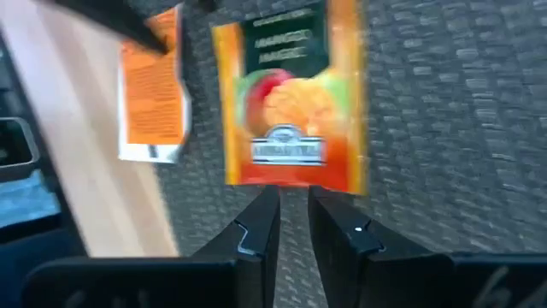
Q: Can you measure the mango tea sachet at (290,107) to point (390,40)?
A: 4.5 cm or so.
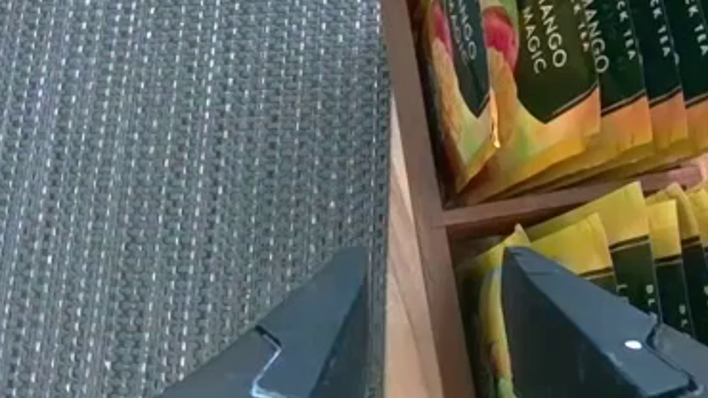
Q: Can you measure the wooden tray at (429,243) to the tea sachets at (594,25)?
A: 6.9 cm or so.
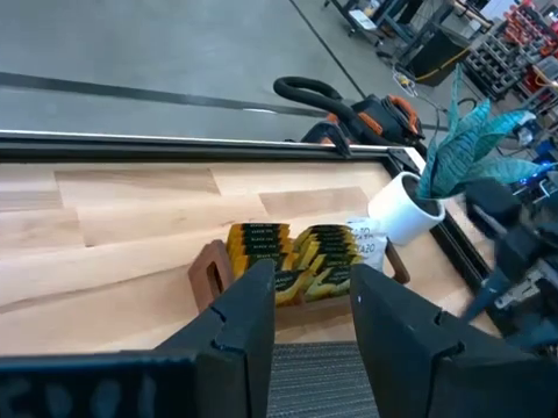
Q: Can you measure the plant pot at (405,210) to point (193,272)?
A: 33.8 cm or so.
